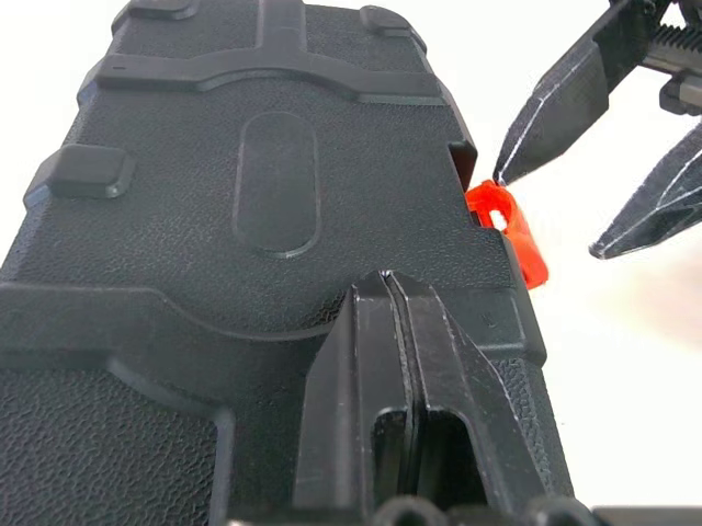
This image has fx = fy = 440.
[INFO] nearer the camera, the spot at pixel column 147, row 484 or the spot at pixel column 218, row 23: the spot at pixel column 147, row 484
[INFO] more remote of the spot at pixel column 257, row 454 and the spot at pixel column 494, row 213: the spot at pixel column 494, row 213
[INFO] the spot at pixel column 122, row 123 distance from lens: 13 centimetres
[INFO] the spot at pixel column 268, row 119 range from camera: 14 centimetres
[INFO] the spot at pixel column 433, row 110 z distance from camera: 15 centimetres
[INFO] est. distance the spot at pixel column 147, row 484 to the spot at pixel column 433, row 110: 14 centimetres
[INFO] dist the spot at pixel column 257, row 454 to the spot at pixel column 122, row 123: 10 centimetres
